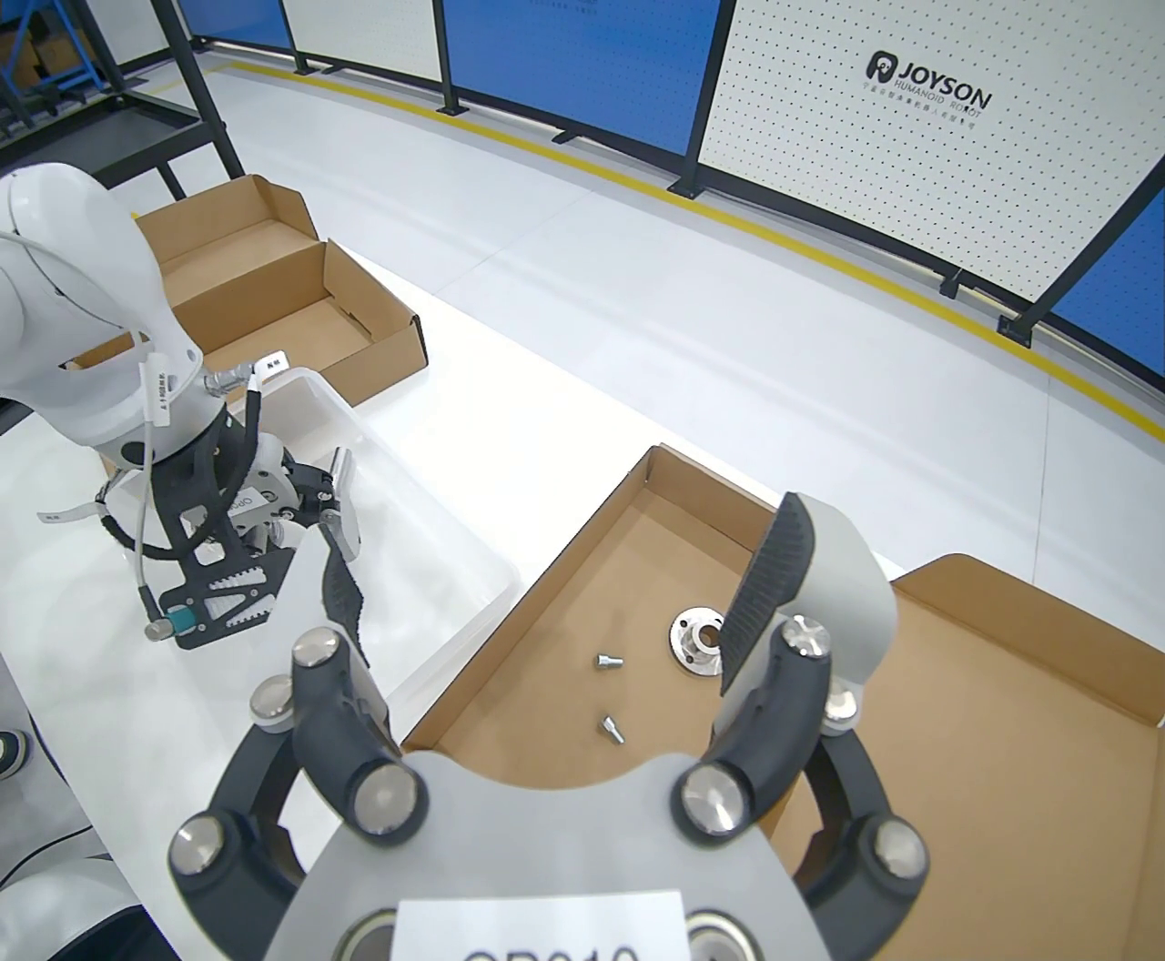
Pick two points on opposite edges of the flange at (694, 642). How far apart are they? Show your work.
True size ~ 5.1 cm
Endpoints: (694, 674), (696, 607)
Size in pixels = sqrt((696 - 694)**2 + (674 - 607)**2) = 67 px
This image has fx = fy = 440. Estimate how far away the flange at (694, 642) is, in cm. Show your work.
Depth = focal length * true size / size in pixels = 440 * 5.1 / 67 = 33.5 cm
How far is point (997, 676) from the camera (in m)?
0.286
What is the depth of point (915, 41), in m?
1.025
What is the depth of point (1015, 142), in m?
1.039
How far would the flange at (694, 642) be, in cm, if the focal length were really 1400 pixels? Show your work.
Depth = focal length * true size / size in pixels = 1400 * 5.1 / 67 = 106.6 cm
